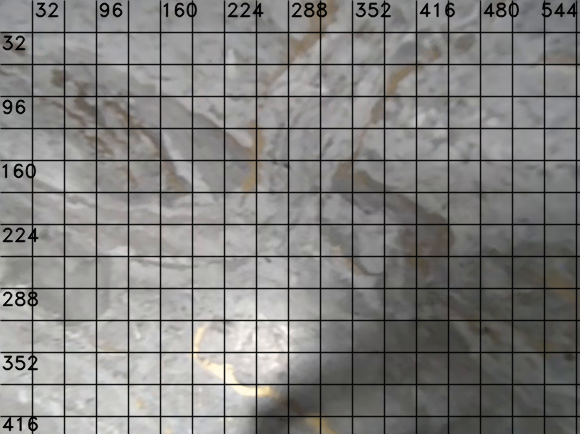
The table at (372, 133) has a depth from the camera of nine centimetres.
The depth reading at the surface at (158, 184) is ten centimetres.
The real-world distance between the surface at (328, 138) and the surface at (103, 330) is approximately seven centimetres.
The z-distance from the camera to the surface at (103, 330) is eleven centimetres.
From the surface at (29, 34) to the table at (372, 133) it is eight centimetres.
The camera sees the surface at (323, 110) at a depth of nine centimetres.
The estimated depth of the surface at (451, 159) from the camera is eight centimetres.
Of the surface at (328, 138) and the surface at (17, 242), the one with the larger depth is the surface at (17, 242).
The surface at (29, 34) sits ten centimetres from the camera.
